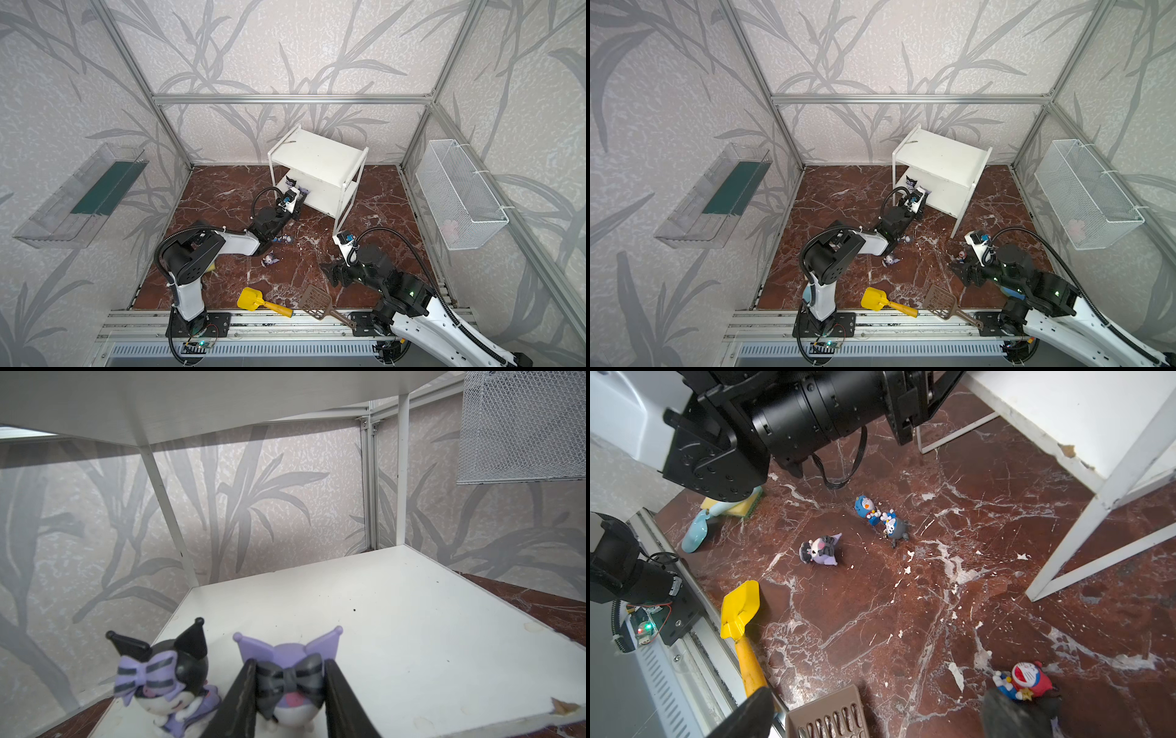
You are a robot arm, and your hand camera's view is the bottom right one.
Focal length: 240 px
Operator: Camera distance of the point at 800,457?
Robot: I'd say 0.215 m.
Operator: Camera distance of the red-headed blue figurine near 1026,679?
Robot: I'd say 0.219 m.
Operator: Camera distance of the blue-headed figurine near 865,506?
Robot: I'd say 0.367 m.
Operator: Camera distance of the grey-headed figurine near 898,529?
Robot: I'd say 0.335 m.
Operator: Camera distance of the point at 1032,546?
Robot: I'd say 0.305 m.
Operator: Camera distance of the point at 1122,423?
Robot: I'd say 0.161 m.
